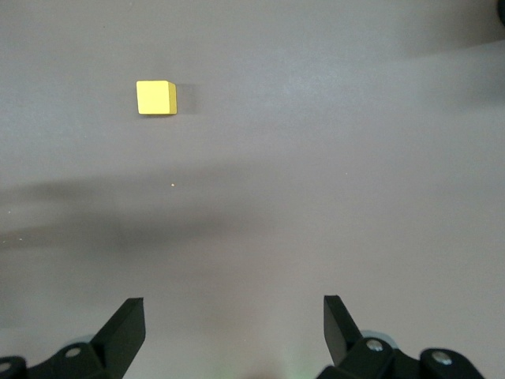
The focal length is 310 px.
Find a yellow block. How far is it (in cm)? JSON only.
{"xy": [157, 96], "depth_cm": 46.9}
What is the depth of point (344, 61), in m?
0.50
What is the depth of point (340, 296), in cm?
59.7
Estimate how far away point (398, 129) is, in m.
0.53
